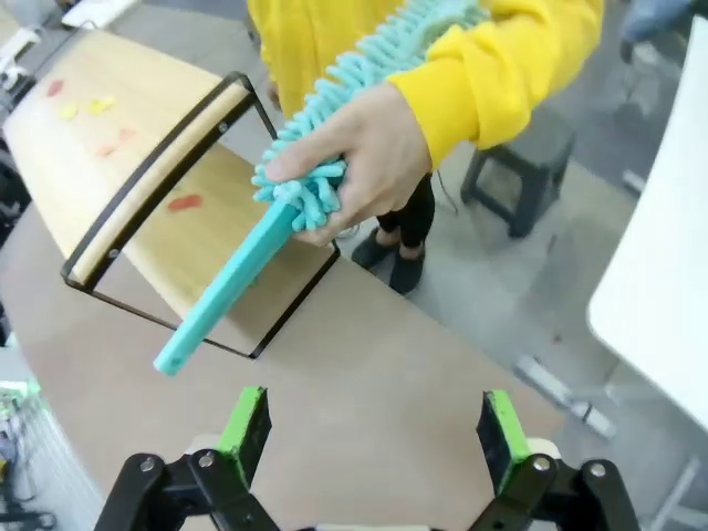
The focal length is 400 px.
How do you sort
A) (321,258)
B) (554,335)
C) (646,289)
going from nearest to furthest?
(646,289), (321,258), (554,335)

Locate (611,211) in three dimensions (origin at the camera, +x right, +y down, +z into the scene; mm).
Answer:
(1001, -246, 1281)

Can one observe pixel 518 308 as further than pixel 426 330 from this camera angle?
Yes

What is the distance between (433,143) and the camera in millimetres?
237

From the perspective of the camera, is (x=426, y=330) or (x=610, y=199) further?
(x=610, y=199)

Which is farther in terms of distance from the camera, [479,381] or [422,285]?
[422,285]

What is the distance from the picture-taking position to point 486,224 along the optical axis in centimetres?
142.6

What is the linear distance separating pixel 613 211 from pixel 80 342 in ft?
5.66

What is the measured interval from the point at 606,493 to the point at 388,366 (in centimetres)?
46.3

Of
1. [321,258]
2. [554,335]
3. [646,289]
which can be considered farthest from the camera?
[554,335]

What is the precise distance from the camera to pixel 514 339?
4.175 feet

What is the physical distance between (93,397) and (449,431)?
0.69 metres

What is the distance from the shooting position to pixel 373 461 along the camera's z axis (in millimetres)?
498

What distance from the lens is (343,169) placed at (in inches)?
9.49

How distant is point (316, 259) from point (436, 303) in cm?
88.0

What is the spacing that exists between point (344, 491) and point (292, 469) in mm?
82

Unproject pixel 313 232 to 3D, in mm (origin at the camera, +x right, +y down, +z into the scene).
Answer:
(-20, -29, 259)

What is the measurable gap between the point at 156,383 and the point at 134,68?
517 mm

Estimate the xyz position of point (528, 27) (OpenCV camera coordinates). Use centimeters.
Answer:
(13.6, -18.6, 23.9)

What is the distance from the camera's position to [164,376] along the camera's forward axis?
2.136ft

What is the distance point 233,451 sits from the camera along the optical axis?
103 millimetres

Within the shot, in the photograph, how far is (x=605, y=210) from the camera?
4.228 feet

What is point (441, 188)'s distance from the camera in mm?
1521
